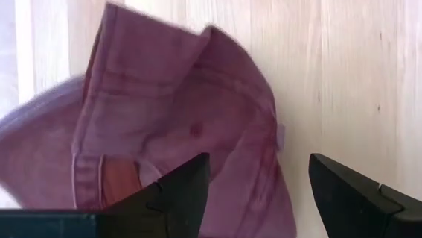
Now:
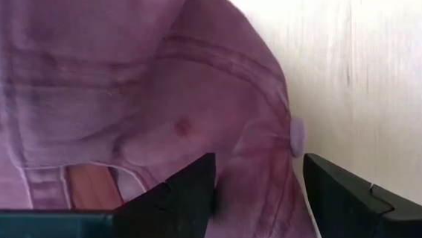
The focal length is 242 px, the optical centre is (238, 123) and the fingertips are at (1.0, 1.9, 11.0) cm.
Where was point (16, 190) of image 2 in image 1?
[63, 173]
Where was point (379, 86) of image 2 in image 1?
[341, 106]
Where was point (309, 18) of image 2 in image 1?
[293, 55]
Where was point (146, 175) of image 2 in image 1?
[163, 166]
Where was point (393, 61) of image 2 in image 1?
[349, 89]
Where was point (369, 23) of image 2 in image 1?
[333, 60]
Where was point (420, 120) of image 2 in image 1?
[369, 131]
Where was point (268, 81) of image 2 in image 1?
[262, 99]
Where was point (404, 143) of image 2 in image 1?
[358, 147]
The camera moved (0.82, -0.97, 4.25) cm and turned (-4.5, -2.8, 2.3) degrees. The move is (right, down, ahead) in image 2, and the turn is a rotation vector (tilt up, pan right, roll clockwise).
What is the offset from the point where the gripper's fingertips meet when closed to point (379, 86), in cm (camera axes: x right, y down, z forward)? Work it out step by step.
In image 1: (341, 106)
Lens distortion: small
With the camera's turn undone = (341, 106) rotated by (4.5, 2.8, -2.3) degrees = (355, 82)
Parallax in x = 355 - 379 = -24 px
Pixels from centre = 355 - 238 = 117 px
Depth = (focal length · move right - pixels from centre · move ahead) / parallax = (242 · 0.82 - 117 · 4.25) / (-24) = (198.44 - 497.25) / (-24) = -298.81 / (-24) = 12.5 cm
Right of the camera = (x - centre x) · depth / focal length = (379 - 238) · 12.5 / 242 = 7.3 cm
Down from the camera = (y - centre y) · depth / focal length = (86 - 123) · 12.5 / 242 = -1.9 cm
Offset = (right, down, depth) - fingertips = (7.3, -1.9, 12.5) - (1.0, 1.9, 11.0) = (6.3, -3.8, 1.5) cm
Between the fingers? no
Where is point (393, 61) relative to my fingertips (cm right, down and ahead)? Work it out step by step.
In image 1: (349, 89)
Lens distortion: small
With the camera's turn undone = (349, 89) rotated by (4.5, 2.8, -2.3) degrees = (364, 63)
Parallax in x = 364 - 393 = -29 px
Pixels from centre = 364 - 238 = 126 px
Depth = (focal length · move right - pixels from centre · move ahead) / parallax = (242 · 0.82 - 126 · 4.25) / (-29) = (198.44 - 535.5) / (-29) = -337.06 / (-29) = 11.6 cm
Right of the camera = (x - centre x) · depth / focal length = (393 - 238) · 11.6 / 242 = 7.4 cm
Down from the camera = (y - centre y) · depth / focal length = (61 - 123) · 11.6 / 242 = -3.0 cm
Offset = (right, down, depth) - fingertips = (7.4, -3.0, 11.6) - (1.0, 1.9, 11.0) = (6.4, -4.9, 0.6) cm
Between the fingers? no
